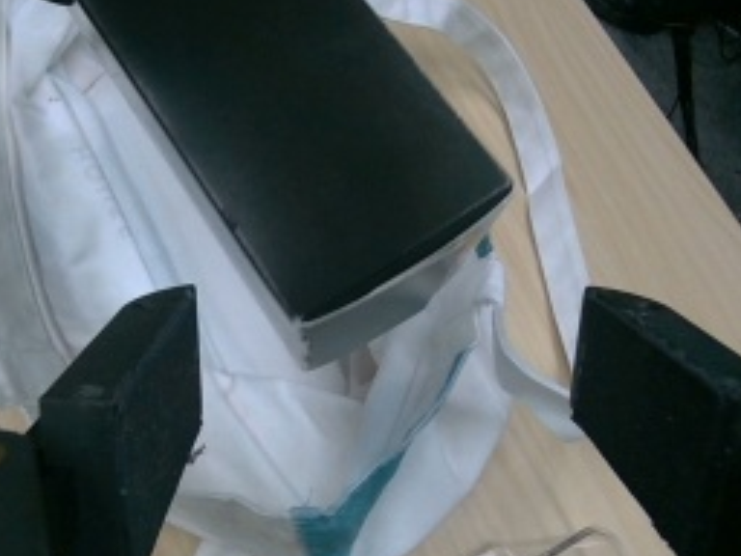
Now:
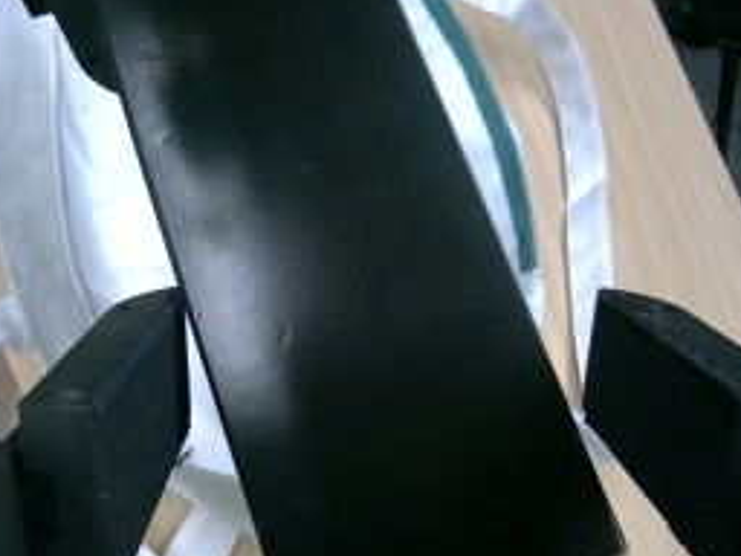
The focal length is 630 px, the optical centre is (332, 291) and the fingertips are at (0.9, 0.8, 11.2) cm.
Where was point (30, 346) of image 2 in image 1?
[14, 401]
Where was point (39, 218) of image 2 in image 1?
[11, 283]
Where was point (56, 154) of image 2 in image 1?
[22, 220]
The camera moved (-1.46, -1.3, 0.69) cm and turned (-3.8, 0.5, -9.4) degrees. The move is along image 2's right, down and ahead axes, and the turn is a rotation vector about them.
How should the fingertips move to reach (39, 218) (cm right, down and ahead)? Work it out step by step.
In image 1: (11, 283)
Lens distortion: small
Corrected for the turn = (11, 283) rotated by (3.8, -0.5, 9.4) degrees = (11, 188)
Disparity in y = 188 - 218 = -30 px
Pixels from centre = 188 - 291 = -103 px
Depth = (focal length × move down - pixels from centre × move ahead) / disparity = (630 × (-1.3) - (-103) × 0.69) / (-30) = (-819 - (-71.07)) / (-30) = -747.93 / (-30) = 24.9 cm
Right of the camera = (x - centre x) × depth / focal length = (39 - 332) × 24.9 / 630 = -11.6 cm
Down from the camera = (y - centre y) × depth / focal length = (218 - 291) × 24.9 / 630 = -2.9 cm
From the fingertips = (right, down, depth) - fingertips = (-11.6, -2.9, 24.9) - (0.9, 0.8, 11.2) = (-12.5, -3.7, 13.7) cm
Between the fingers? no
